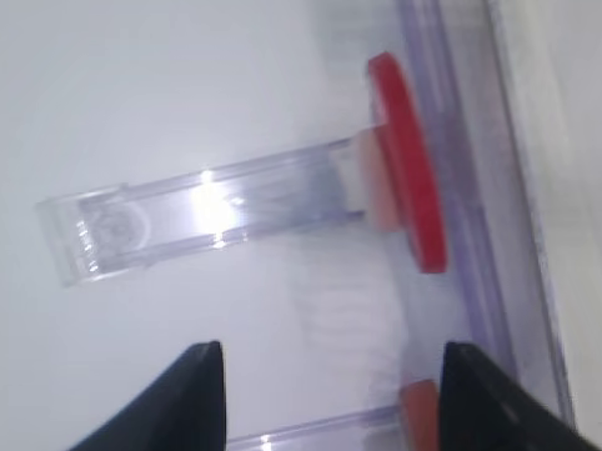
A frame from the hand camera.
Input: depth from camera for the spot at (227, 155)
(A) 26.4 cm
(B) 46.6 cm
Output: A
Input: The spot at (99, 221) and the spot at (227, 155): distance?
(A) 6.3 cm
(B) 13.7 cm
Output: A
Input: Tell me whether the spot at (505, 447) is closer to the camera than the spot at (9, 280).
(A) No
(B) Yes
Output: B
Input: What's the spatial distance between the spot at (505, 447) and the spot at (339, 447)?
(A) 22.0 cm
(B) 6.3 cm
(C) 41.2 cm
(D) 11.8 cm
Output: A
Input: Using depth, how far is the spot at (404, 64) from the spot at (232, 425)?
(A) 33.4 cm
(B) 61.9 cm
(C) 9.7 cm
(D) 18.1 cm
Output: D
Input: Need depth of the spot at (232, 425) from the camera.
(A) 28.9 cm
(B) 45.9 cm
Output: A
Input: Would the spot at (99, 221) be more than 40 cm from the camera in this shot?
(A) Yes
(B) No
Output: B
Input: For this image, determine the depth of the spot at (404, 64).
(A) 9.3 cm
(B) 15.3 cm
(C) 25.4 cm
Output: C
